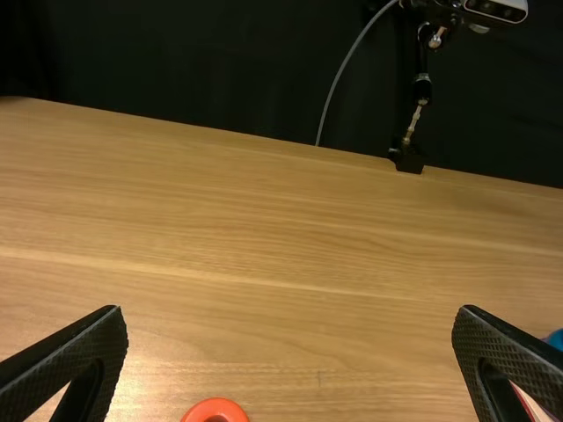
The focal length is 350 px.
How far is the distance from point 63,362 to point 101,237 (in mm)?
291

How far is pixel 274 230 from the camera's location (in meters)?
0.385

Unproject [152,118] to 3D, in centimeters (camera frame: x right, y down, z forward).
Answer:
(-24.5, -17.0, 63.8)

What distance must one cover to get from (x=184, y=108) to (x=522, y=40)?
0.629 meters

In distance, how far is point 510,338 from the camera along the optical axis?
2.59 inches

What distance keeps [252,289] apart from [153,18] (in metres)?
0.494

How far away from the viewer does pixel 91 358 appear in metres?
0.067

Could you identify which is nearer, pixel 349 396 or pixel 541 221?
pixel 349 396

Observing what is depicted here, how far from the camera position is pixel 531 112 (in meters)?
0.687

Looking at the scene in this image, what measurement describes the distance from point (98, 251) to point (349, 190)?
33.2 centimetres

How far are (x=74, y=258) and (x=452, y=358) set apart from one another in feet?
1.091

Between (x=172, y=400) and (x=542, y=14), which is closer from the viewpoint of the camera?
(x=172, y=400)

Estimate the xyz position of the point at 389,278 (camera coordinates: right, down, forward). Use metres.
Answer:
(0.108, 0.071, 0.354)

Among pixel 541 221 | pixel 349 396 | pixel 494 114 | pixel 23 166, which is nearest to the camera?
pixel 349 396

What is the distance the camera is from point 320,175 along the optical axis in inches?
20.55

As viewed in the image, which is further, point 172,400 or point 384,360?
point 384,360

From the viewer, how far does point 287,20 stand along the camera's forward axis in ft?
1.859

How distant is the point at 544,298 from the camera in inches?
14.71

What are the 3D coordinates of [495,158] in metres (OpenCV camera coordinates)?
(0.454, -0.109, 0.734)

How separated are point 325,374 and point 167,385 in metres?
0.109

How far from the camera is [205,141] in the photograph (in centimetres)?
54.7

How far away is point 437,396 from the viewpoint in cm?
25.1

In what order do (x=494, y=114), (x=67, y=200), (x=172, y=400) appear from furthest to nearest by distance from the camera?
(x=494, y=114) → (x=67, y=200) → (x=172, y=400)
